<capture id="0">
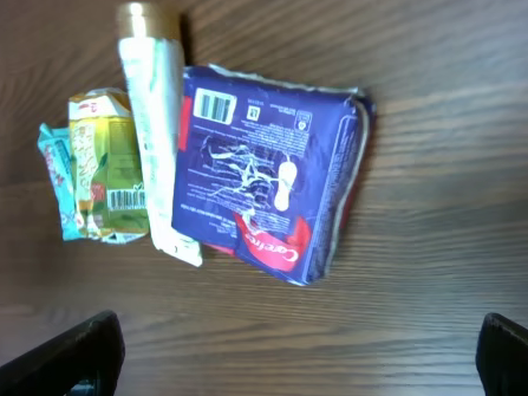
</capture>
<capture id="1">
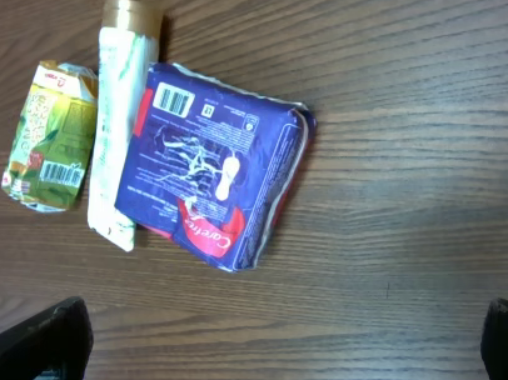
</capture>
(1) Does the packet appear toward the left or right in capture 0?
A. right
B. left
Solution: B
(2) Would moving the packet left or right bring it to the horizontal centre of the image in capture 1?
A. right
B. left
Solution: A
